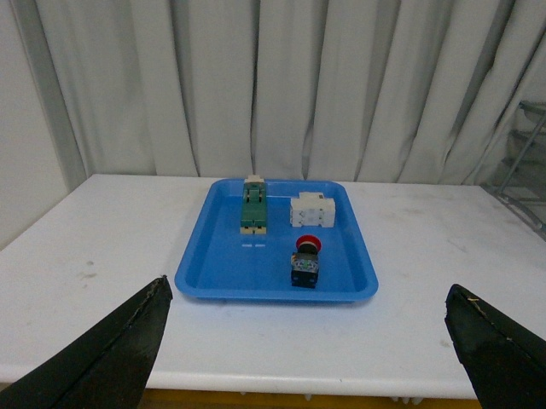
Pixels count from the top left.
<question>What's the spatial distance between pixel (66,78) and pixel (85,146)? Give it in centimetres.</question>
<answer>about 14.2 cm</answer>
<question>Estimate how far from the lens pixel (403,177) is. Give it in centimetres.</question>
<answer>about 75.9 cm</answer>
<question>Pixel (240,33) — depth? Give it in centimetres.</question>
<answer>about 59.2 cm</answer>
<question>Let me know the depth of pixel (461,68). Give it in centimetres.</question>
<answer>about 60.5 cm</answer>
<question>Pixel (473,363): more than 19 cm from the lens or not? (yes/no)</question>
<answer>no</answer>
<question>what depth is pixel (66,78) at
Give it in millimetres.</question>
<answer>about 656 mm</answer>
